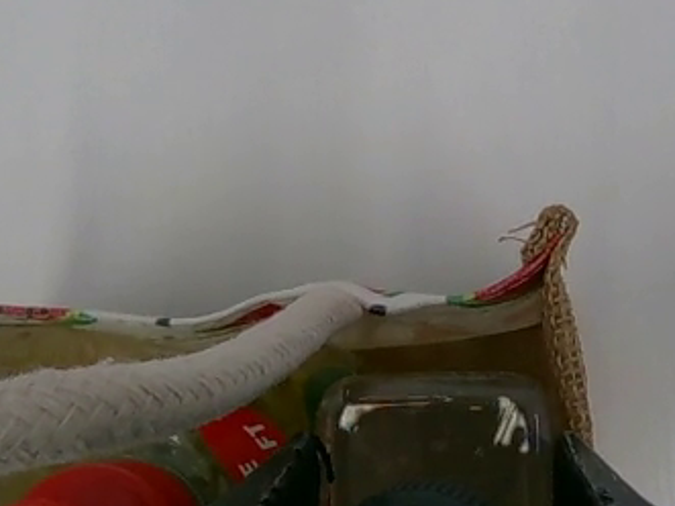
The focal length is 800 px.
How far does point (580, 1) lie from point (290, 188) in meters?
0.140

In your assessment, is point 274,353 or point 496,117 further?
point 496,117

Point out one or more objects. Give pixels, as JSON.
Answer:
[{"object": "clear bottle", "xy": [427, 435]}]

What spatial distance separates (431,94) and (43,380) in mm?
263

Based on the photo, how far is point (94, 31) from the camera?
14.75 inches

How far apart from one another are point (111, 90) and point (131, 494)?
0.896ft

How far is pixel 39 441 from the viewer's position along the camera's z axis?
0.277 feet

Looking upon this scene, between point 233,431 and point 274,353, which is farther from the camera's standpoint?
point 233,431

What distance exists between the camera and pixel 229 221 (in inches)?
13.41

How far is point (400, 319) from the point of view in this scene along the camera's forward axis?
15.8 cm

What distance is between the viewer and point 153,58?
0.365 meters

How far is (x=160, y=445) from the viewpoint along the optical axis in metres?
0.142

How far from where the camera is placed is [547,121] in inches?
12.46

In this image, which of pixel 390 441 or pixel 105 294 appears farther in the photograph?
pixel 105 294

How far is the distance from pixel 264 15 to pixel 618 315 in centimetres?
19.4

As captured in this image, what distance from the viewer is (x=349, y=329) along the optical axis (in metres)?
0.157

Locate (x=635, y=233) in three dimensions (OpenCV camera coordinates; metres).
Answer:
(0.115, -0.008, 0.298)

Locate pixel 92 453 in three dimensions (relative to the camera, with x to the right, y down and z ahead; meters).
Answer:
(-0.027, 0.022, 0.091)
